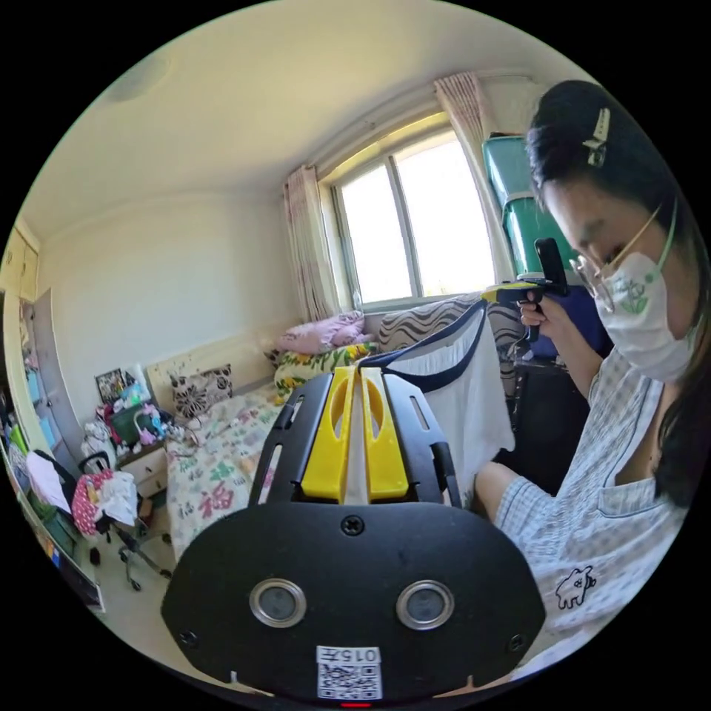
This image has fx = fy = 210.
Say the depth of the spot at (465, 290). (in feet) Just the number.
5.3

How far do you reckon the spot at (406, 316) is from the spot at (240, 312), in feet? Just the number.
6.3

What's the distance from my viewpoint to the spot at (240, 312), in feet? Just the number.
7.3

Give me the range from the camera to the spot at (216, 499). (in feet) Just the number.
2.6

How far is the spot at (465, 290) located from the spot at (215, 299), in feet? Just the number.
8.5

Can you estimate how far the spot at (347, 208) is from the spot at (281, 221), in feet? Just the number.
3.4

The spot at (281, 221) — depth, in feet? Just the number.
7.9

